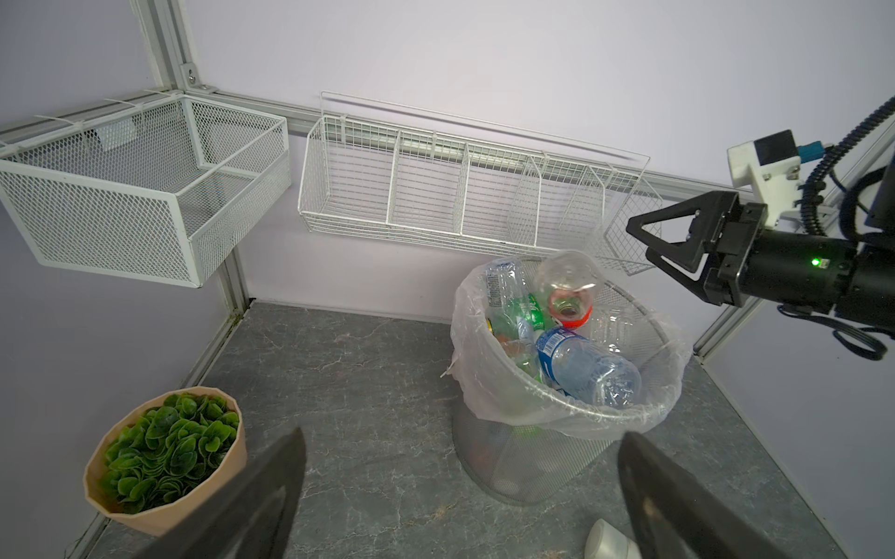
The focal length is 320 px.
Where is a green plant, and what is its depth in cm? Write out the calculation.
Pixel: (163, 455)
Endpoints: (143, 415), (195, 486)
Size in the image = √((195 - 143)² + (486 - 415)²) = 88 px
True size ≈ 10.2 cm
Distance from the camera = focal length × true size / size in the image = 320 × 10.2 / 88 = 37.1 cm
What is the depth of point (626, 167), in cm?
57.8
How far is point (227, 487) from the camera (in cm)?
7.0
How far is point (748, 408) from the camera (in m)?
0.774
